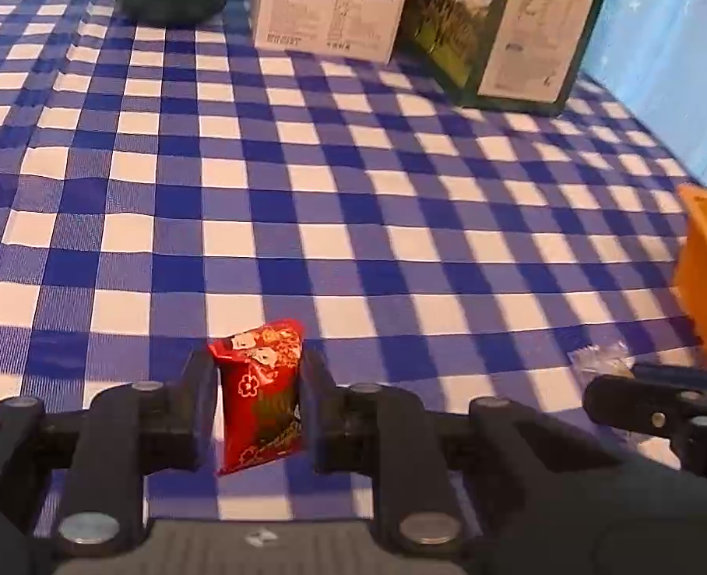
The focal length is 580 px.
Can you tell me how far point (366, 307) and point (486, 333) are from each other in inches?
2.73

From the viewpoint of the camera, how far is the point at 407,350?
0.293 m

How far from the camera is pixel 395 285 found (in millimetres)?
323

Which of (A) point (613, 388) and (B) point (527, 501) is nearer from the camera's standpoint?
(B) point (527, 501)

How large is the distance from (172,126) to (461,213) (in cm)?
20.4

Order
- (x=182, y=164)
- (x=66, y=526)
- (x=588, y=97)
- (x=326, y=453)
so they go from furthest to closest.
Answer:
(x=588, y=97) > (x=182, y=164) > (x=326, y=453) > (x=66, y=526)

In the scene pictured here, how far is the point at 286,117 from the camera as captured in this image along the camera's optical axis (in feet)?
1.351

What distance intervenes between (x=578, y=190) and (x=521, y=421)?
0.396 m

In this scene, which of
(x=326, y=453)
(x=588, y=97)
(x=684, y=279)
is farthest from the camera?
(x=588, y=97)

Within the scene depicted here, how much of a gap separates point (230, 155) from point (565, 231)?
9.57 inches

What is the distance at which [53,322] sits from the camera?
0.244 meters

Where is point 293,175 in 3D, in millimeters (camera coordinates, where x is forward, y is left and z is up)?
(364, 38, 71)

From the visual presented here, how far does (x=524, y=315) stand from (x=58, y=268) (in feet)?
0.849

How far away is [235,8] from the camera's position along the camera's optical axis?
54.4 cm

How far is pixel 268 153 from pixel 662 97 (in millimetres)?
775

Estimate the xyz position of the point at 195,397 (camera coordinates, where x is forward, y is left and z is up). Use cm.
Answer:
(10.6, 2.9, -2.1)

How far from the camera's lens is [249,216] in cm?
32.9

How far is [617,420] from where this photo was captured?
0.592 ft

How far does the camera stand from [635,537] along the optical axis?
6.0 cm

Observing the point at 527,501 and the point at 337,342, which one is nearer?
the point at 527,501

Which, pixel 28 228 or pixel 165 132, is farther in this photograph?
pixel 165 132

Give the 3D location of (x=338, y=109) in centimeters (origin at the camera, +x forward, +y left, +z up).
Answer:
(43.7, 1.0, 13.7)

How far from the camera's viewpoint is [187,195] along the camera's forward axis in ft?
1.071
